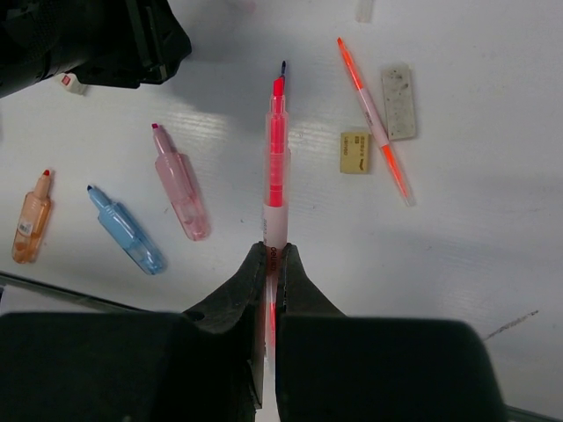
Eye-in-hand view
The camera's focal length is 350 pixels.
Decide: the pink pen near (172,170) or the tan eraser near (354,142), larger in actual size. Format: JSON
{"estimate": "pink pen"}
How much is the width of the tan eraser near (354,142)? (in inches) Format: JSON
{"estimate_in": 0.9}
How wide is the pink pen near (172,170), for grasping purposes? (in inches) Format: JSON
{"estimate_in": 1.0}
Compute the depth of the grey eraser near (396,76) in camera coordinates. (in inches) Format: JSON
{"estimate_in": 10.3}
